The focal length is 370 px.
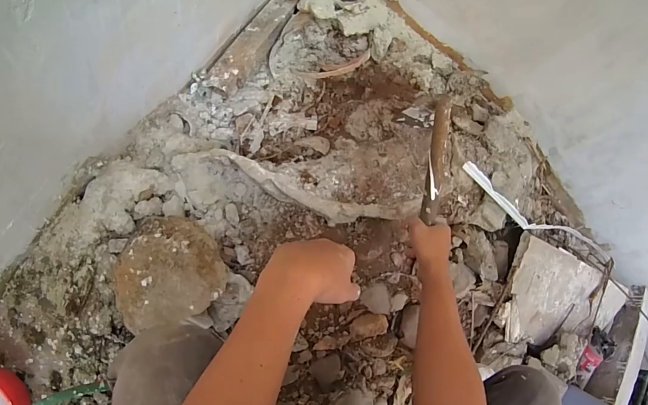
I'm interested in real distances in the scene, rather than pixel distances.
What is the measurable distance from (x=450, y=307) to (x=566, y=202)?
65.2cm

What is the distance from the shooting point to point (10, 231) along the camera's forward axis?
1.235 ft

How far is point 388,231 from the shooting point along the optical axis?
2.186ft

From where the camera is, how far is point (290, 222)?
0.635 meters

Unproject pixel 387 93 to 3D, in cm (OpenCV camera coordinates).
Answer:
(13.5, -23.3, 75.2)

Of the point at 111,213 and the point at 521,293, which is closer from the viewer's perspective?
the point at 111,213

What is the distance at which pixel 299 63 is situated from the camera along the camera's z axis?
78.2cm

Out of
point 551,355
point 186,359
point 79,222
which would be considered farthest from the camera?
point 551,355

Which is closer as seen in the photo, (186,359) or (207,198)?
(186,359)

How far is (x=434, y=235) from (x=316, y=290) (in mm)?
294

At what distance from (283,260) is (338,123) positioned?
19.47 inches

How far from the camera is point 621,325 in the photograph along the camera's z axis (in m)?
0.827

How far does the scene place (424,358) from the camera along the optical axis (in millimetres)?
400

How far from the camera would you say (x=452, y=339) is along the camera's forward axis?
407 mm

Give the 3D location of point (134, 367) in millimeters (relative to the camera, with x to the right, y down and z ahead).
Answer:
(-170, 144, 271)

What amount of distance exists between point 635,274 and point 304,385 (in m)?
1.079

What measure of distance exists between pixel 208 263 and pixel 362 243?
280 mm

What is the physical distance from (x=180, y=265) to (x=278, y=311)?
0.252 m

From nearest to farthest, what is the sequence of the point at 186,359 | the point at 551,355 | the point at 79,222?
the point at 186,359
the point at 79,222
the point at 551,355

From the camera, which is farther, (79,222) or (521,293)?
(521,293)

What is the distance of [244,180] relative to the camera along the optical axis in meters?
0.620

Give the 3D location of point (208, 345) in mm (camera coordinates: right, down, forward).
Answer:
(-106, 129, 305)

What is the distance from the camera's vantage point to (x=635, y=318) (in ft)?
2.632
